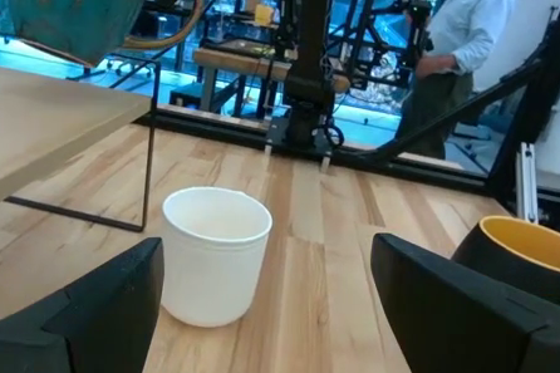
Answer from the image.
Left or right: where is the mug at (546, 278) relative to the jaws? -> Right.
What's the forward offset of the mug at (546, 278) from the fingertips along the tool axis? -> 155 millimeters.
Would you say the end effector should go up or down, in its camera view, to point directly at the mug at (546, 278)? -> Down.
